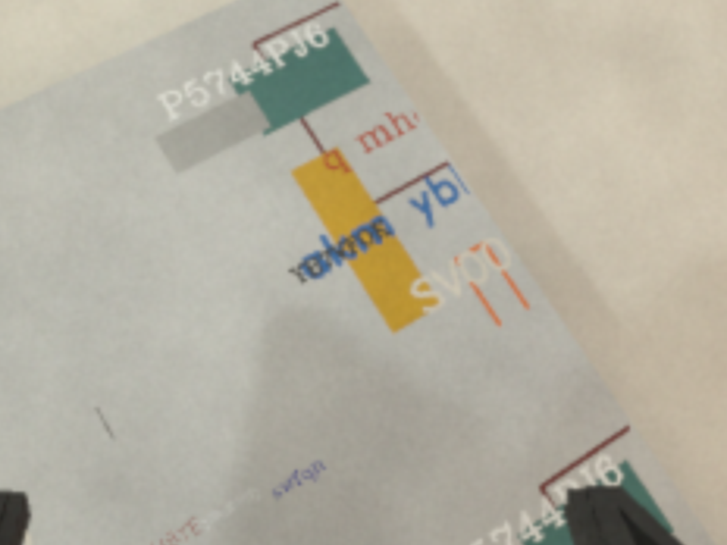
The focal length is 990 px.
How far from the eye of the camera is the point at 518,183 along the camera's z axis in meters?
0.24

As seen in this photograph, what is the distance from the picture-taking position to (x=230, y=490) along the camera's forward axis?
0.596ft

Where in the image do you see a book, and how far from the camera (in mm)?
(220,430), 184 mm

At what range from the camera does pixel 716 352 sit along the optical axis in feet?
0.78

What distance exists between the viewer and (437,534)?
0.19 m
